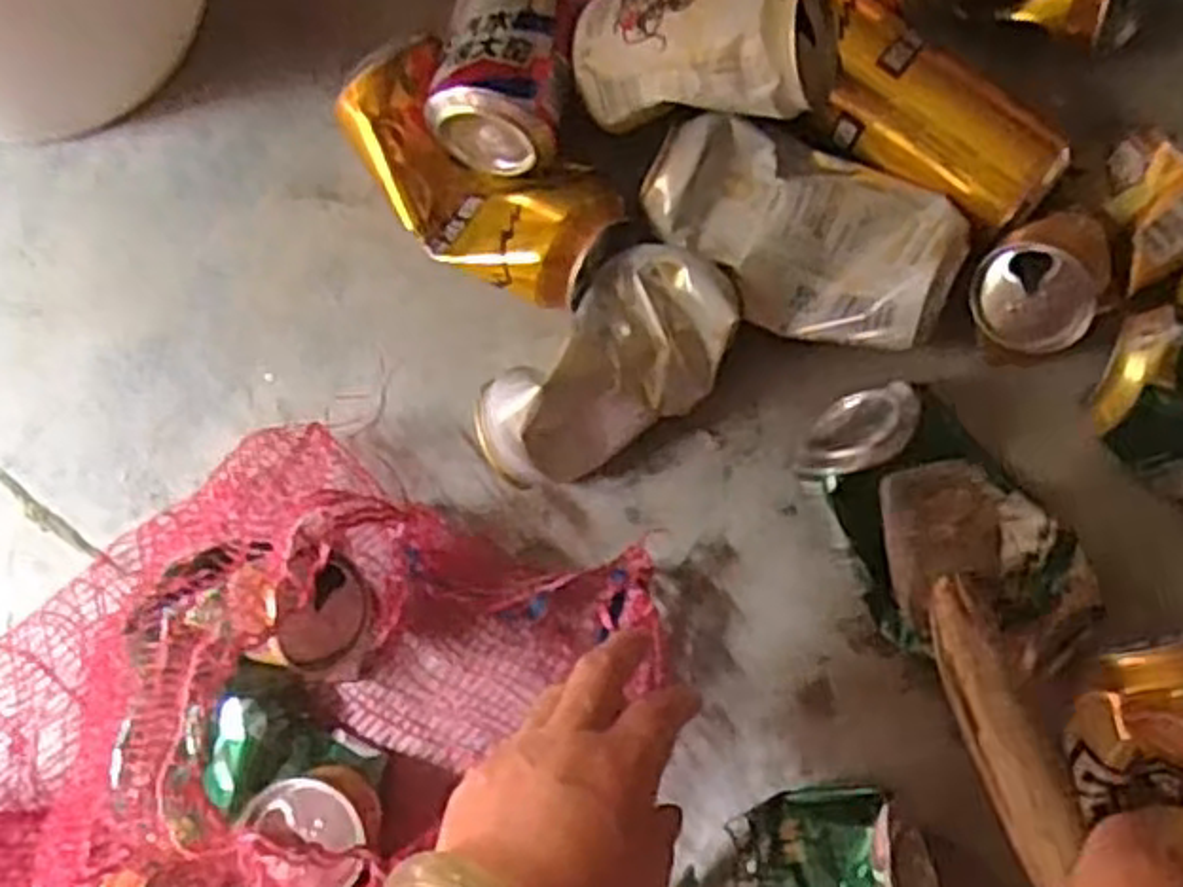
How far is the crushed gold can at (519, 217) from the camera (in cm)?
57.3
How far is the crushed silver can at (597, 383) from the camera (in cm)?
54.2
